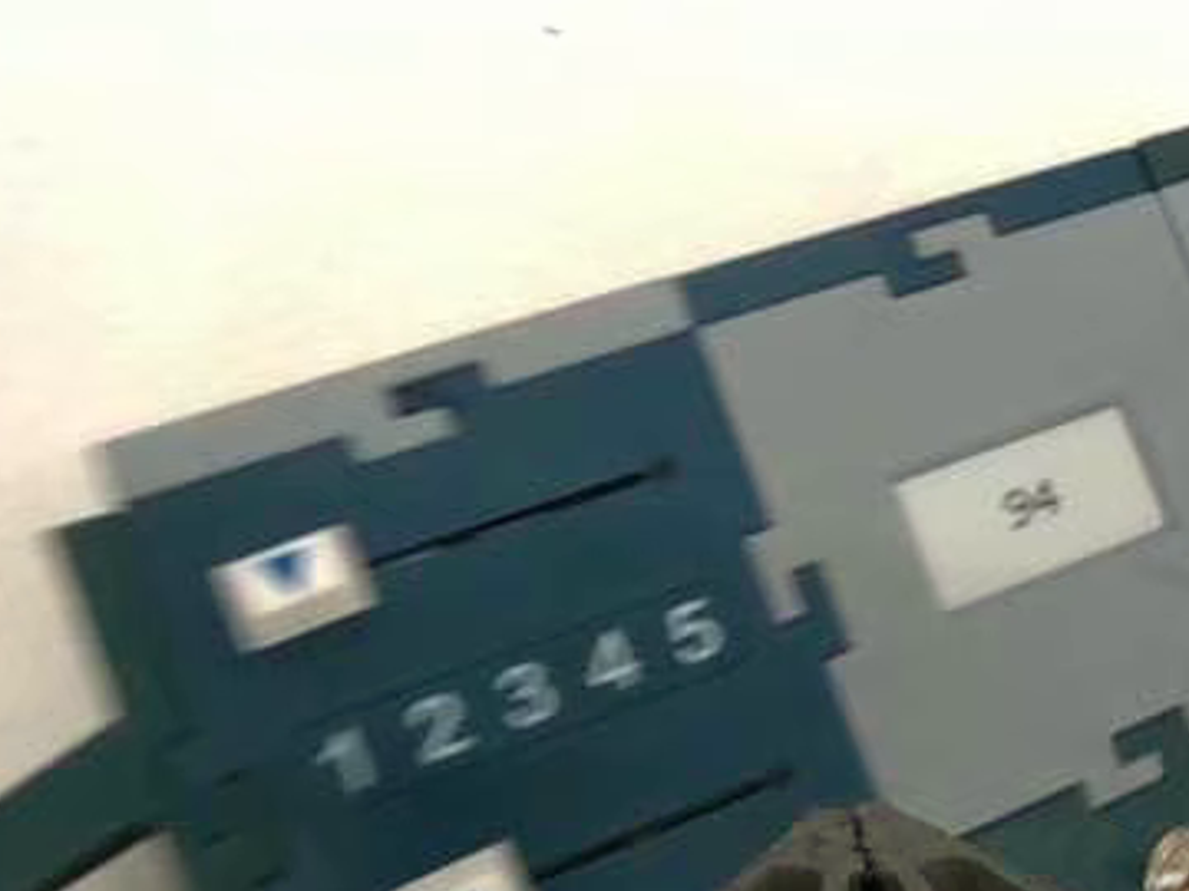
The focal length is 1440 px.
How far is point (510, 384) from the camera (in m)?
0.242
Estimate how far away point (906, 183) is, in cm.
36.8
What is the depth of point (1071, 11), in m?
0.389
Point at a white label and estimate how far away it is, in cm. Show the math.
Location: (1025, 509)
Edge pixels: (1007, 445), (1053, 569)
Span in pixels = √((1053 − 1007)² + (569 − 445)²) = 132 px
Actual span ≈ 2.5 cm
Distance = focal length × actual span ÷ span in pixels = 1440 × 2.5 ÷ 132 = 27.3 cm
